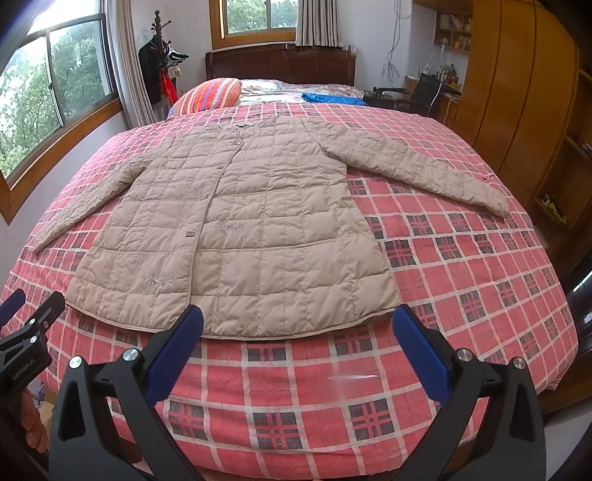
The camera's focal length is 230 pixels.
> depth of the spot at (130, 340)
That's 21.2cm.
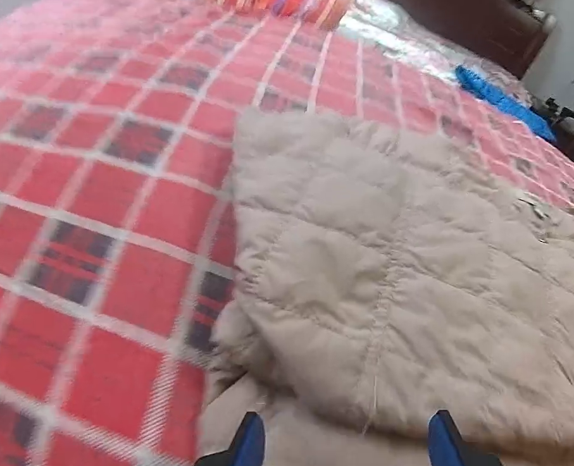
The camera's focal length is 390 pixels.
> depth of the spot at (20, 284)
That's 16.3cm.
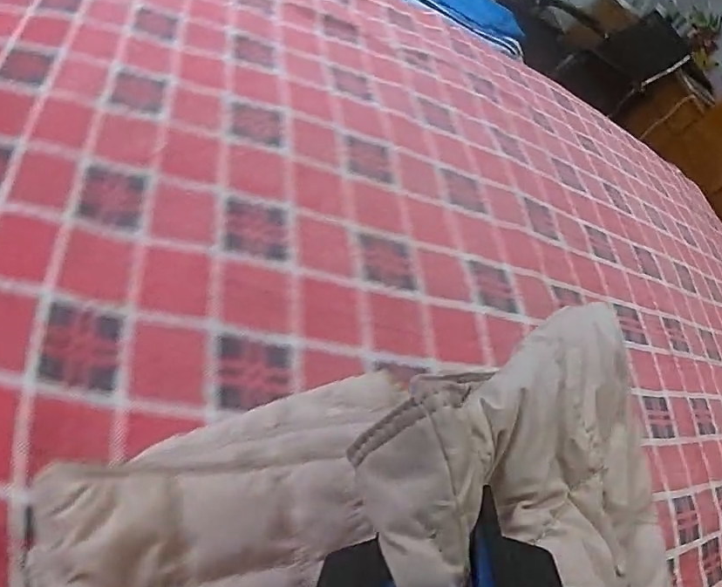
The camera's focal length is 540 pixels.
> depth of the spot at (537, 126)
That's 57.9cm.
